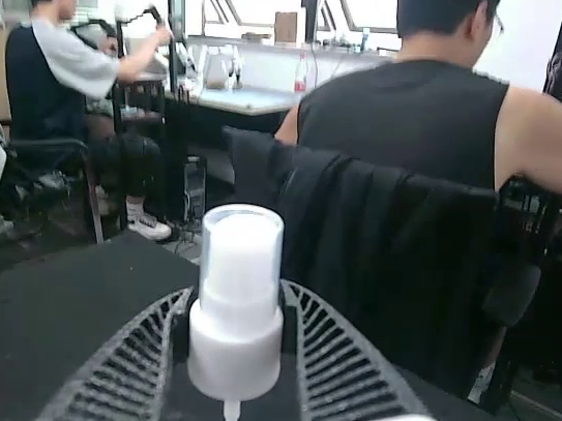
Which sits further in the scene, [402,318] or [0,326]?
[402,318]

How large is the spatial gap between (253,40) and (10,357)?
2.279 metres

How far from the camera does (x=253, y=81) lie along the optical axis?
2501mm

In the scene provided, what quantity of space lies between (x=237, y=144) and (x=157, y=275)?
0.788 ft

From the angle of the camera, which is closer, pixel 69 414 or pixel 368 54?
pixel 69 414

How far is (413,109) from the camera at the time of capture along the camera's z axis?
690 millimetres

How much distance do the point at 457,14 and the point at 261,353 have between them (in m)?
0.729

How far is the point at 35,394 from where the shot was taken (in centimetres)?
42.1

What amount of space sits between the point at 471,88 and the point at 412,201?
19.9 cm

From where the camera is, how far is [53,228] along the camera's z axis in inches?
79.62

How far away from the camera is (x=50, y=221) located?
2063 millimetres

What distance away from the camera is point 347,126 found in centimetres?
73.7

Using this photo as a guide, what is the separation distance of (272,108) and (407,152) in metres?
1.262

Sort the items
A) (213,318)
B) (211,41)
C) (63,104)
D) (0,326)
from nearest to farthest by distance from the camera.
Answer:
1. (213,318)
2. (0,326)
3. (63,104)
4. (211,41)

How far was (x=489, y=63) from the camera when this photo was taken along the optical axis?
6.219 feet

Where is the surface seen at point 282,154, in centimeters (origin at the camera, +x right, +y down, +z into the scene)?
(0.1, -8.1, 68.3)

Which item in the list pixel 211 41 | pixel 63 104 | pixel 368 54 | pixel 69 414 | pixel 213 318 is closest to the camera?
pixel 69 414

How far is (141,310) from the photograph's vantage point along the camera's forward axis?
544 mm

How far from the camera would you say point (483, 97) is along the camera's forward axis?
2.186 ft

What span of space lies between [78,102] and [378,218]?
153.9 centimetres

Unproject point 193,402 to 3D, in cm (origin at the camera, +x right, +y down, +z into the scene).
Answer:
(-8.1, 17.6, 42.8)

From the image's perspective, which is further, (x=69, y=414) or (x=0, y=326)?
(x=0, y=326)

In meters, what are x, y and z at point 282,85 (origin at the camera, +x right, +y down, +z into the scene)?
(0.005, -0.641, 2.412)
